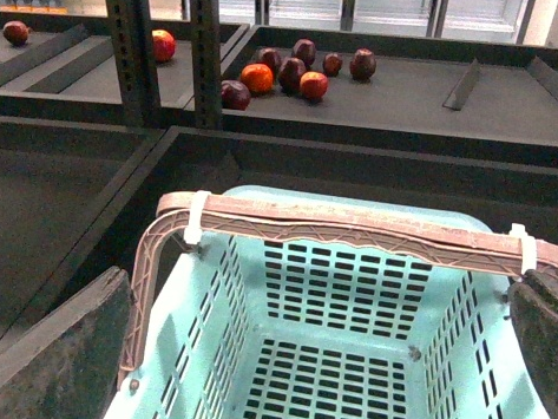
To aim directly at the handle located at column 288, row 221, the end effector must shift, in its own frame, down.
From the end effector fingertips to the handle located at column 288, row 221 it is 21 centimetres.
